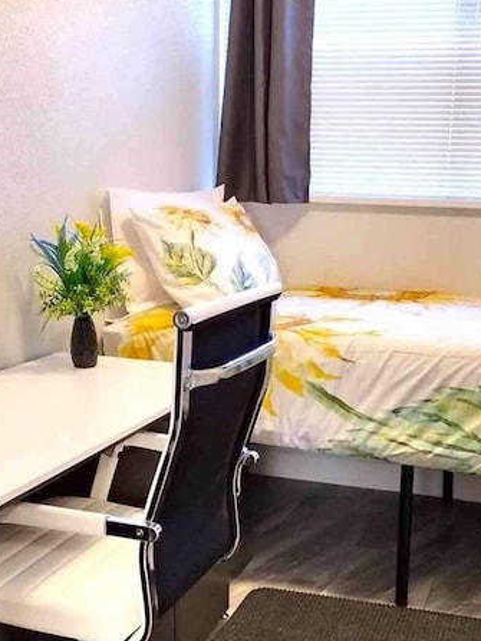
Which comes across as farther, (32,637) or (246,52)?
(246,52)

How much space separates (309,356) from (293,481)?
1.19 meters

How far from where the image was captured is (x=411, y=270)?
3680 mm

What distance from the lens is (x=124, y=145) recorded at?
314cm

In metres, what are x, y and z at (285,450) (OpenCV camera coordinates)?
(0.19, 0.54, 3.72)

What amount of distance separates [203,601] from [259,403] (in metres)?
0.81

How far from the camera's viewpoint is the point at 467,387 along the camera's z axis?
254cm

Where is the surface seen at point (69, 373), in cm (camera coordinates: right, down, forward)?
(-45, 14, 240)

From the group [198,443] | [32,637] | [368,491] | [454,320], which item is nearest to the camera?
[198,443]

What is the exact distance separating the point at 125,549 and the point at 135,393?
17.6 inches

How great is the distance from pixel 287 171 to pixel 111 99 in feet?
2.98

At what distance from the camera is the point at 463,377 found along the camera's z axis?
2.55 meters

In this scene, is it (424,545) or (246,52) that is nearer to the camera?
(424,545)

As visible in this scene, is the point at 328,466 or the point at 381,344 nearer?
the point at 381,344

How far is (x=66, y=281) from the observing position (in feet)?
7.95

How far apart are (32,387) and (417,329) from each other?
3.91 feet

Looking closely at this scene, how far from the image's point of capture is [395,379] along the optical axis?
2.61m

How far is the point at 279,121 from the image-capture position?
3.67 m

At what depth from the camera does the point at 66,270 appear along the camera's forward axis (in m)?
2.44

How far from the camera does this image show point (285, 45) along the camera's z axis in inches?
143

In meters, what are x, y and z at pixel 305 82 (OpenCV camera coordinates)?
(0.26, -0.94, 3.68)

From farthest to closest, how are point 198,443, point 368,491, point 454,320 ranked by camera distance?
point 368,491, point 454,320, point 198,443

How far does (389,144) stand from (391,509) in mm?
1477
